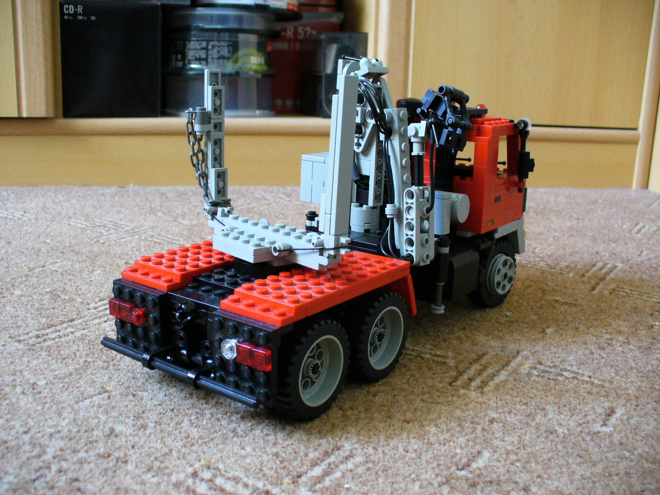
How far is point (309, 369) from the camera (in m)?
0.29
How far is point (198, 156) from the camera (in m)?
0.36
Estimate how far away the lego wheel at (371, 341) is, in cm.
33.9
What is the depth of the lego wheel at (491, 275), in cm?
45.0
